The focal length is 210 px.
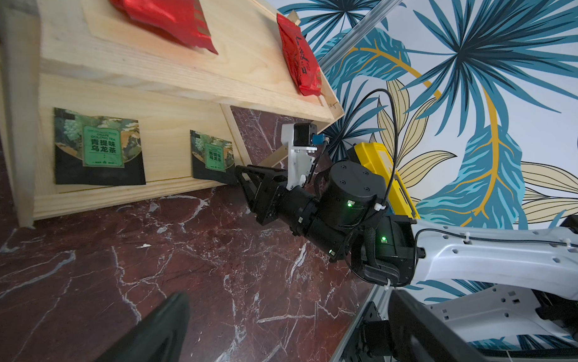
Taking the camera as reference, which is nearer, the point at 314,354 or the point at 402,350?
the point at 402,350

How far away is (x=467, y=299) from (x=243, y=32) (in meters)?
0.500

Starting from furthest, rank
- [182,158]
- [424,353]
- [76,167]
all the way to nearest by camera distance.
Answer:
1. [182,158]
2. [76,167]
3. [424,353]

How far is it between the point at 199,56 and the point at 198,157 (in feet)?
0.702

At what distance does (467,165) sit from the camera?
61.3cm

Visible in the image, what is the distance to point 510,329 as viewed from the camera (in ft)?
1.003

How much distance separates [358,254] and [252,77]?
0.233m

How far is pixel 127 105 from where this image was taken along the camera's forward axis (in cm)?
29.9

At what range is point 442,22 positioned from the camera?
61.8 centimetres

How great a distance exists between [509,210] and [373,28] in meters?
0.665

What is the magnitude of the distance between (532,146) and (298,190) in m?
0.653

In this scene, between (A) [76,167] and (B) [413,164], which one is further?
(B) [413,164]

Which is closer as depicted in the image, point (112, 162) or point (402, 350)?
point (402, 350)

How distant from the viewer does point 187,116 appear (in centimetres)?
36.9

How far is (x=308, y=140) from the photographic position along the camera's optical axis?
0.981 ft

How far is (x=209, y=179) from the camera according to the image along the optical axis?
13.66 inches

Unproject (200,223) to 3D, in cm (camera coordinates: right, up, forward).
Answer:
(-13.9, -6.2, 33.2)

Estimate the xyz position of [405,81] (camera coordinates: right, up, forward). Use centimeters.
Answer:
(38.0, 30.2, 68.6)

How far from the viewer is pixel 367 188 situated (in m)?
0.238

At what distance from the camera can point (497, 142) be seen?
572 millimetres

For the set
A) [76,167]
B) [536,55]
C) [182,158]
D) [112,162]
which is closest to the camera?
[76,167]

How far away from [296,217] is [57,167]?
0.271 metres

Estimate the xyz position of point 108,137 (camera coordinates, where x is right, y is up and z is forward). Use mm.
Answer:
(-224, 50, 259)
